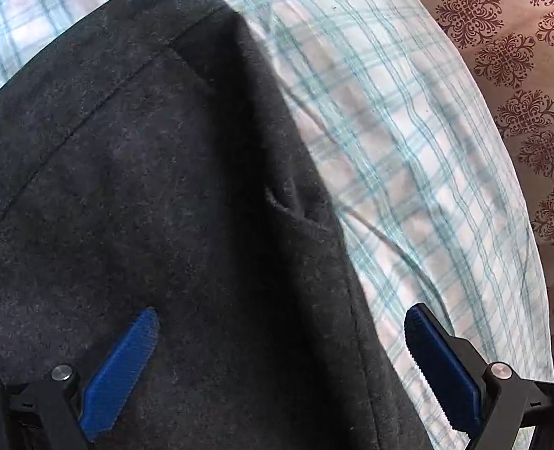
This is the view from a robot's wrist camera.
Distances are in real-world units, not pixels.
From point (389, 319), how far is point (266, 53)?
17.1 centimetres.
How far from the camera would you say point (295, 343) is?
13.1 centimetres.
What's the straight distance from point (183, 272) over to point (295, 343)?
6.1 centimetres.
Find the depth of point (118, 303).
9.4 centimetres.
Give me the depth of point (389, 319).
17.3 centimetres.
